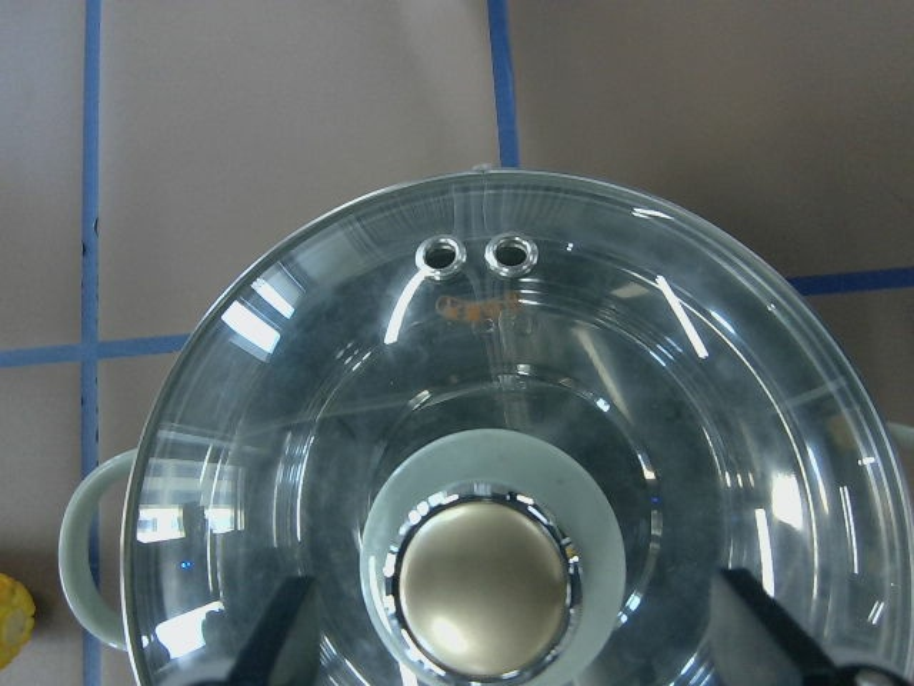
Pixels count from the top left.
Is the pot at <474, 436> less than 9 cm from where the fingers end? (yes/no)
Yes.
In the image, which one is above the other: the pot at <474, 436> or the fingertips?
The pot at <474, 436>.
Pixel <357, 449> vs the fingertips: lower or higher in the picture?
Higher.
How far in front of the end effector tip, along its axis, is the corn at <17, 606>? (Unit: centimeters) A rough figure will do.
17 cm.
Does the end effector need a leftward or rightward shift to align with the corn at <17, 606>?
Left.
